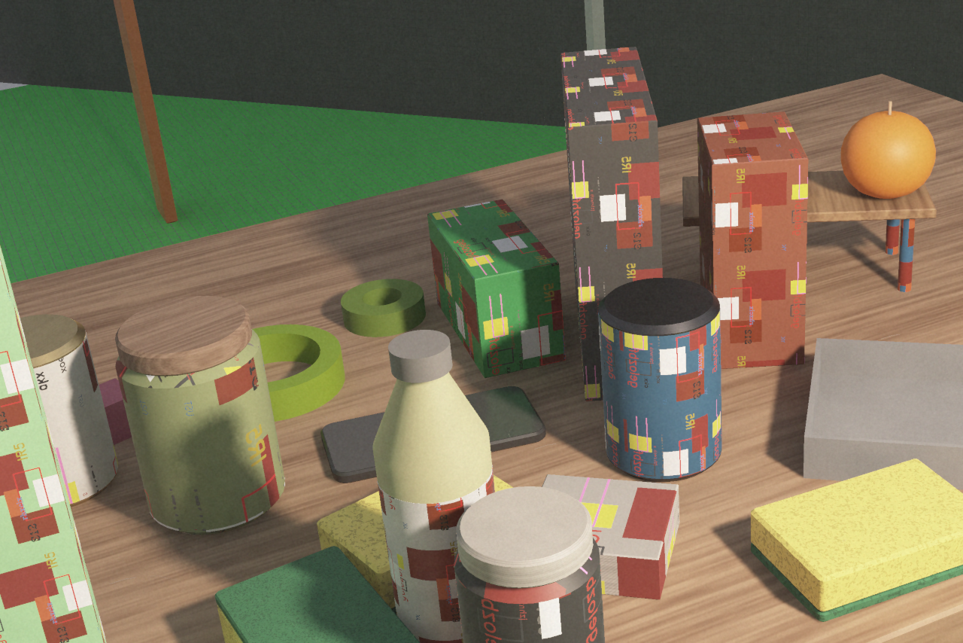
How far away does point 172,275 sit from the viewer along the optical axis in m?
1.217

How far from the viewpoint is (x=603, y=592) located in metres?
0.765

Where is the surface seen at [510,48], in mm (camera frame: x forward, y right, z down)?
(3990, 84, -791)

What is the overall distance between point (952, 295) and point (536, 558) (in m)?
0.569

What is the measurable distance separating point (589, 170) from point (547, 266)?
11.4cm

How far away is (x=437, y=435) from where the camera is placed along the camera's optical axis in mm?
662

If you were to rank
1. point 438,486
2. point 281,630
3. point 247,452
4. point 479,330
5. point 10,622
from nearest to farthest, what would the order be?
point 10,622, point 438,486, point 281,630, point 247,452, point 479,330

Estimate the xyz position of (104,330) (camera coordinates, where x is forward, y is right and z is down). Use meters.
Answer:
(1.129, -0.309, 0.007)

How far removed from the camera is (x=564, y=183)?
4.369 ft

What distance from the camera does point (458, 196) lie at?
1325 millimetres

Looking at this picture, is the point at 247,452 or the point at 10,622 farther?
the point at 247,452

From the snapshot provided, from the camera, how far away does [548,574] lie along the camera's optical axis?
2.000 ft

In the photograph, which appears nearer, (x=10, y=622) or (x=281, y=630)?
(x=10, y=622)

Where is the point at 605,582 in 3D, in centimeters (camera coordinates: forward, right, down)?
(76.1, 6.8, 14.4)

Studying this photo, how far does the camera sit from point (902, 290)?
1062 millimetres

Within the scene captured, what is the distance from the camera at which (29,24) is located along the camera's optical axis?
15.835 feet

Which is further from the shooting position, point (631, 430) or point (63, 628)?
point (631, 430)

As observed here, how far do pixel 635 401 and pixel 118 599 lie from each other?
32.7 centimetres

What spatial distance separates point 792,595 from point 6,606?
40.7 centimetres

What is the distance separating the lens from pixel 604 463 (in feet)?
2.903

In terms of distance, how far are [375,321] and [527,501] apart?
44.1 cm

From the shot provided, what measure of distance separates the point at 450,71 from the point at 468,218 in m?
3.128

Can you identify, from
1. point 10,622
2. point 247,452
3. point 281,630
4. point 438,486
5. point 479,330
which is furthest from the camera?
point 479,330
